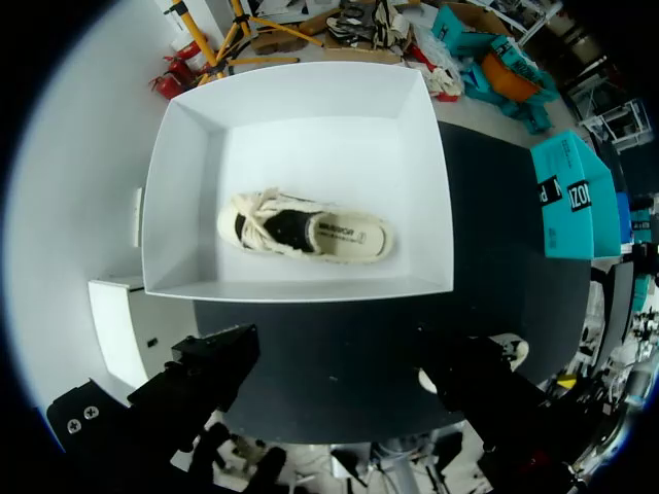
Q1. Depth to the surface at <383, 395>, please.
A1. 34.7 cm

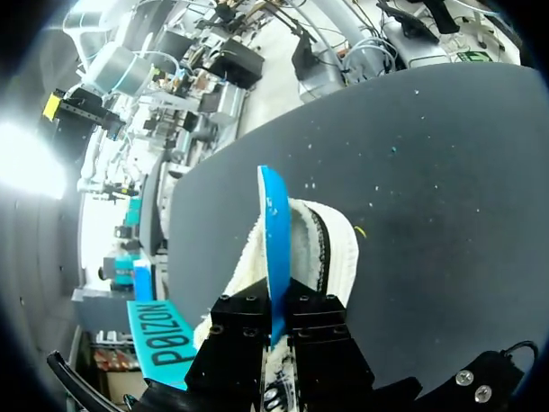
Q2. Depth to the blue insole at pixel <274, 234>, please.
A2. 9.2 cm

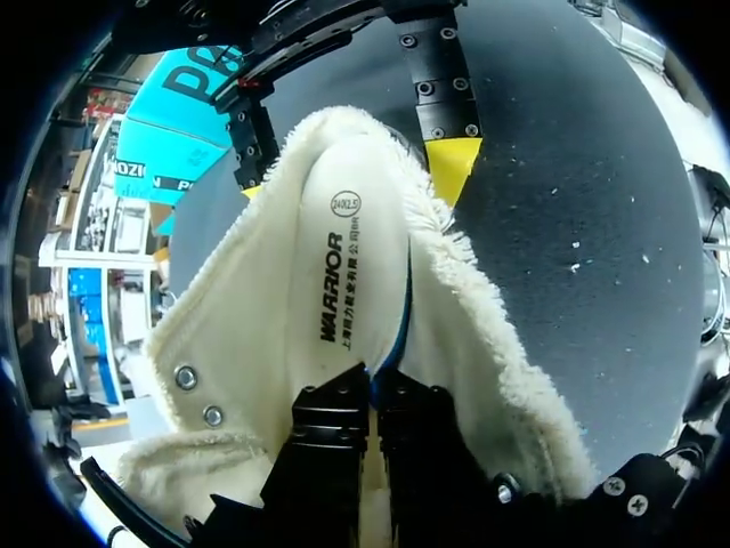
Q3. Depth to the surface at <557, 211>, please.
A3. 8.0 cm

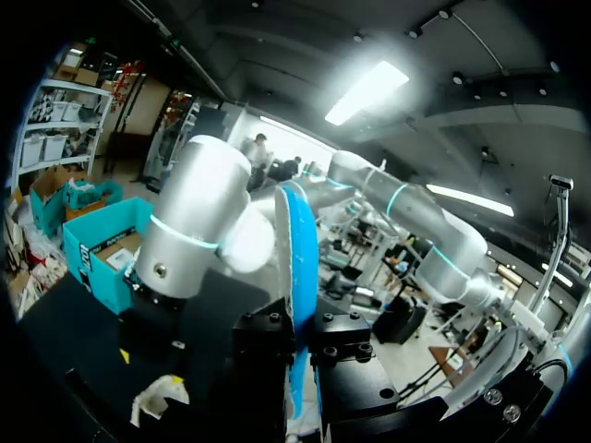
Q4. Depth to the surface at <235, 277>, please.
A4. 79.3 cm

